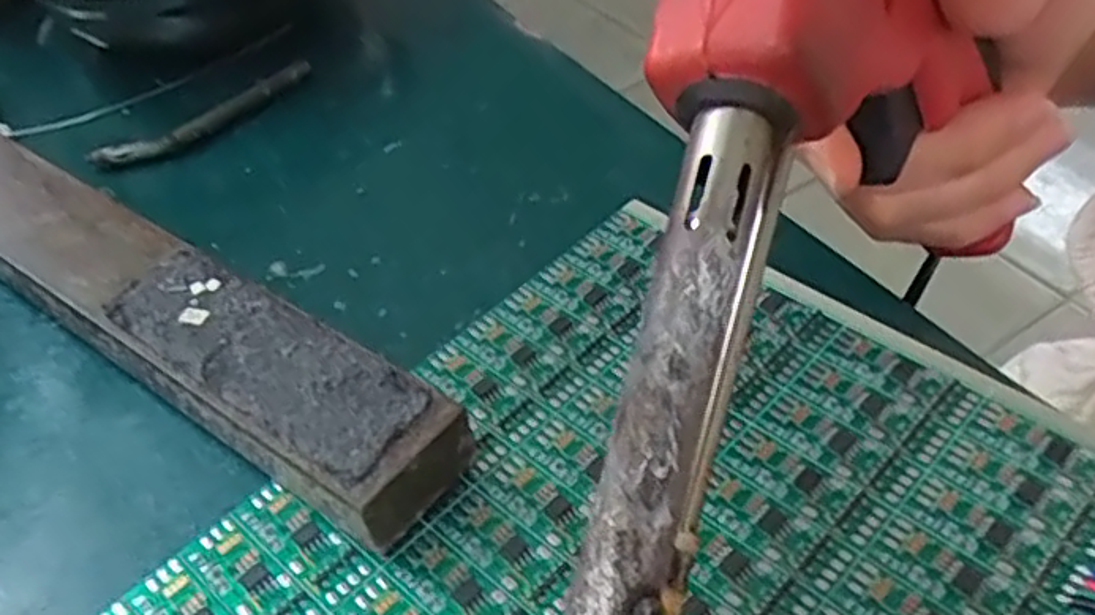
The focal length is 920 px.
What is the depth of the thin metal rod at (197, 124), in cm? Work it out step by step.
Opposite edges: (96, 167), (311, 73)
True size ≈ 6.9 cm
Size in pixels = √((311 - 96)² + (167 - 73)²) = 235 px
Distance from the camera = focal length × true size / size in pixels = 920 × 6.9 / 235 = 27.0 cm
